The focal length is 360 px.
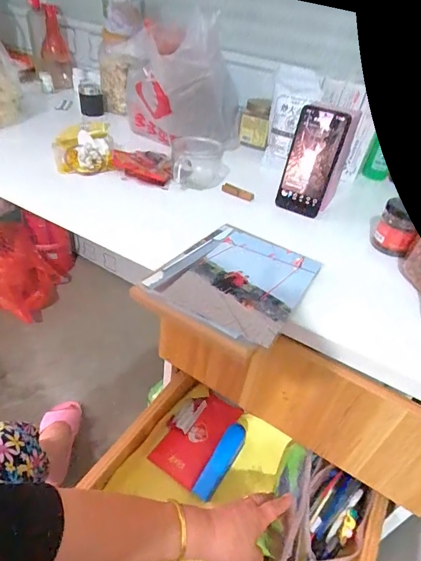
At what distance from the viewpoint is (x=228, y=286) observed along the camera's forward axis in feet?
1.363

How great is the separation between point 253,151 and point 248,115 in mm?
91

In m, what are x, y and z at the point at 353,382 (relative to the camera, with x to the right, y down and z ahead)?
(0.155, 0.110, 0.389)

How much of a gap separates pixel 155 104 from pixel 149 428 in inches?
25.52

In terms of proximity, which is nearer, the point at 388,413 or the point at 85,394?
the point at 388,413

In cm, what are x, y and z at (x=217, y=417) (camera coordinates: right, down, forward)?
(1.2, 24.1, 63.1)

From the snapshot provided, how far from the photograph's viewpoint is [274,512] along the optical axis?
1.511ft

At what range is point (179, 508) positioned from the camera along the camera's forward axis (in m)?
0.396

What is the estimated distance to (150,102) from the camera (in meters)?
0.782

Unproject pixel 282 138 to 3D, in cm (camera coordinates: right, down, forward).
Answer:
(14.6, -28.9, 72.8)

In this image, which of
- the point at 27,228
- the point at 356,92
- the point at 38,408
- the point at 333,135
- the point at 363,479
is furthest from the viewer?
the point at 27,228

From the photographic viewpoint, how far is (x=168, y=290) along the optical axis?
39.7 cm

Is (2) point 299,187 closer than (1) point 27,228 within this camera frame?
Yes

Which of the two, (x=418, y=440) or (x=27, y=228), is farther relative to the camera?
(x=27, y=228)

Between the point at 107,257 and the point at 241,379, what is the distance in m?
1.252

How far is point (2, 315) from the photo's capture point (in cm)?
134.3

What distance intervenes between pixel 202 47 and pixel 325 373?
2.000ft

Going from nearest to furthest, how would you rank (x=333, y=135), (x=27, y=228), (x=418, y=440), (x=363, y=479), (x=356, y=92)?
(x=418, y=440), (x=363, y=479), (x=333, y=135), (x=356, y=92), (x=27, y=228)

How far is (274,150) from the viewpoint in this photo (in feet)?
2.462

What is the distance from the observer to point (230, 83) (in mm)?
771

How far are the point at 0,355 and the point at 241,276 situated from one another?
1.198 meters

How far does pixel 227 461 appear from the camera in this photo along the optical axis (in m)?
0.550

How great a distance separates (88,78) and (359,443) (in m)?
1.117
